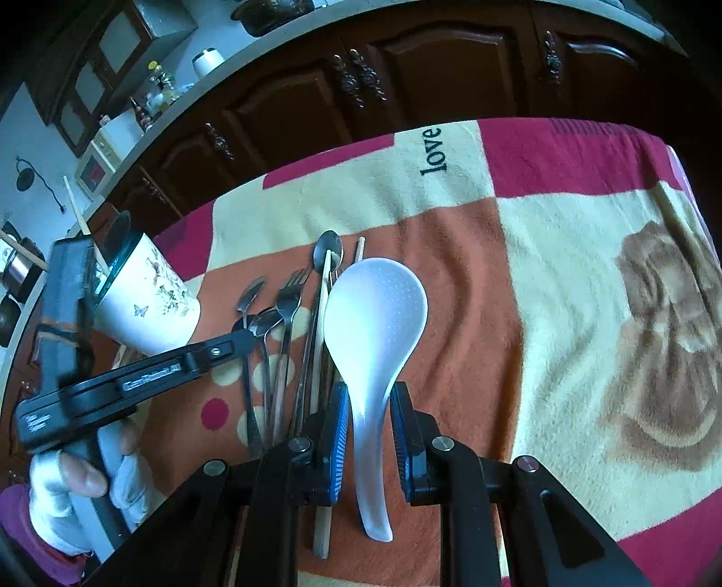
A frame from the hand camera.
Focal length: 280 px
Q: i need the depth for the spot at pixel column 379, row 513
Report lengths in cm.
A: 10.9 cm
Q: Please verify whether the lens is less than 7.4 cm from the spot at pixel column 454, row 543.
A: Yes
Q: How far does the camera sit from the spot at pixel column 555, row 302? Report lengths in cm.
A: 14.6 cm
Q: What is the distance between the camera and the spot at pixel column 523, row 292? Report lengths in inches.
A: 6.2 in
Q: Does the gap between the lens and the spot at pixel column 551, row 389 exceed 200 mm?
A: No
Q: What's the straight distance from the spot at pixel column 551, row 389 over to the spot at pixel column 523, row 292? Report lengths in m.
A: 0.066 m
